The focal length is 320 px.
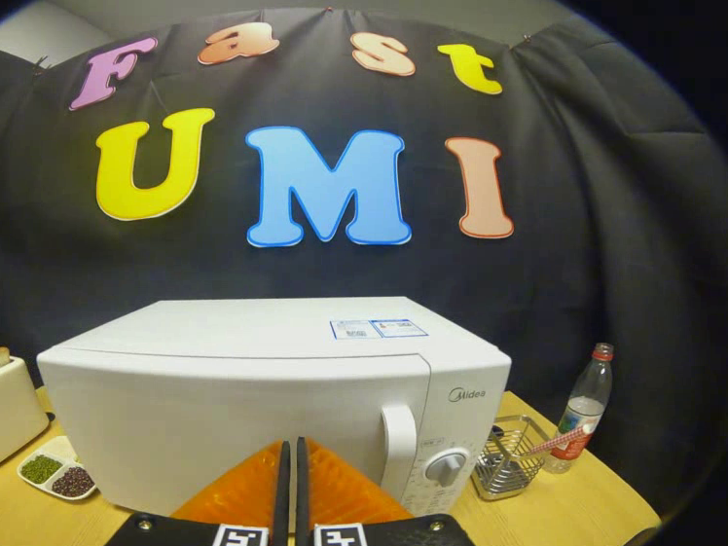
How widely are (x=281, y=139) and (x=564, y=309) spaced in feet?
2.610

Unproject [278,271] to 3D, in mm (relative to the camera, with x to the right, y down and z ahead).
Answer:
(-172, -7, 634)

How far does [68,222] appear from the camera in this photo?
19.58 inches

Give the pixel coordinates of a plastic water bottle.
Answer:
[582, 409]

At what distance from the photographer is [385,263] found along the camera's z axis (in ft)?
2.235

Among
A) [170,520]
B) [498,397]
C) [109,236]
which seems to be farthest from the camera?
[109,236]

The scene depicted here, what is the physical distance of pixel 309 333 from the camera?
259 millimetres

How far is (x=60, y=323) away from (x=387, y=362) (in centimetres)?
76.8

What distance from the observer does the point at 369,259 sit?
2.212 ft

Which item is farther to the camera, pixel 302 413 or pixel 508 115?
pixel 508 115

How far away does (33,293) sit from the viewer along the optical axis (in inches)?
17.98

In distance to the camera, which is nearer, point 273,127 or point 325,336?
point 325,336

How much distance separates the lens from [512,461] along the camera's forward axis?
277mm

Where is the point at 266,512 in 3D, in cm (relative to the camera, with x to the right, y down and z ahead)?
(-2.6, 8.6, 6.9)

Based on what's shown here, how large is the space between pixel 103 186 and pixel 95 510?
739 mm

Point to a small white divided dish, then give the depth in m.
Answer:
(57,474), 0.182 m

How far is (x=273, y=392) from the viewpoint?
0.586ft

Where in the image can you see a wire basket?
(509, 456)

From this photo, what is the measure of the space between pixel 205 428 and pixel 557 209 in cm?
86.5

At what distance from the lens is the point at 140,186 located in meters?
0.560

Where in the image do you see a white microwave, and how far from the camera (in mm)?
[252, 411], 177 mm

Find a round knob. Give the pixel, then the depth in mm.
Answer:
[446, 465], 211 mm
